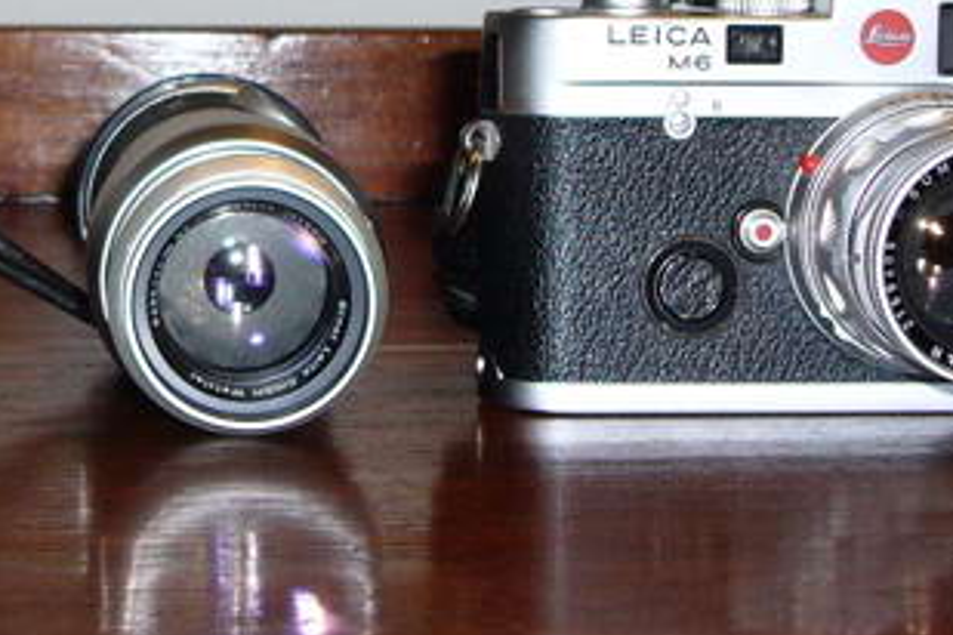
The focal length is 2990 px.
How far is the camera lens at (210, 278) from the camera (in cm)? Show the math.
Edge pixels: (235, 77), (235, 436)
True size ≈ 6.9 cm
Size in the image = 436 - 77 = 359 px
Depth = focal length · true size / size in the image = 2990 · 6.9 / 359 = 57.5 cm
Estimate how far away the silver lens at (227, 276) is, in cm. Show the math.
Edge pixels: (231, 76), (234, 436)
True size ≈ 6.9 cm
Size in the image = √((234 - 231)² + (436 - 76)²) = 360 px
Depth = focal length · true size / size in the image = 2990 · 6.9 / 360 = 57.3 cm
